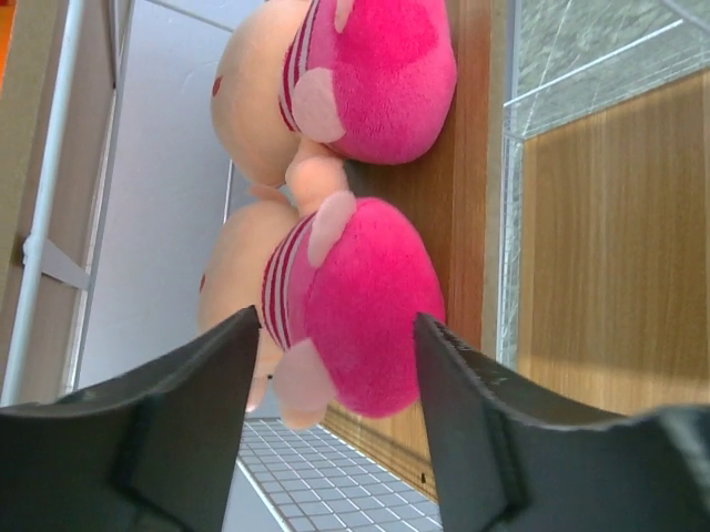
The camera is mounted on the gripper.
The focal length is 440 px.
[request] What translation, in inches, carries the fingertip point onto the pink toy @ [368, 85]? Express it along the camera axes: x right, y up, z backward.
[reply] [0.5, 3.6, -1.1]
